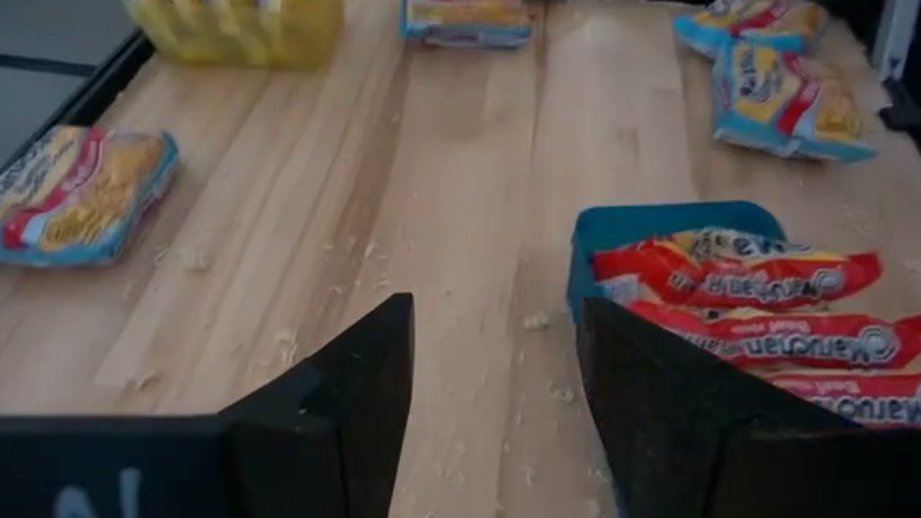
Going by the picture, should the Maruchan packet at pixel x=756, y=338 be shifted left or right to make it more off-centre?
right
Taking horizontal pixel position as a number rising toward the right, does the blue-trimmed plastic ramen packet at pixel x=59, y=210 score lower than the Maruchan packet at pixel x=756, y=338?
yes
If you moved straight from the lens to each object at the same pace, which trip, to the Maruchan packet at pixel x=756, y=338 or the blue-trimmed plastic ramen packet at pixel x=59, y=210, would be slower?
the blue-trimmed plastic ramen packet
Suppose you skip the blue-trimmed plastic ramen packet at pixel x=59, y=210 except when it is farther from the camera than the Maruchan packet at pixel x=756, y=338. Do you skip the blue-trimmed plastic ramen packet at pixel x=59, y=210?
no
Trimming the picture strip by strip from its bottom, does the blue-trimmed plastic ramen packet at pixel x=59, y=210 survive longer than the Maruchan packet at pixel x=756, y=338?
yes
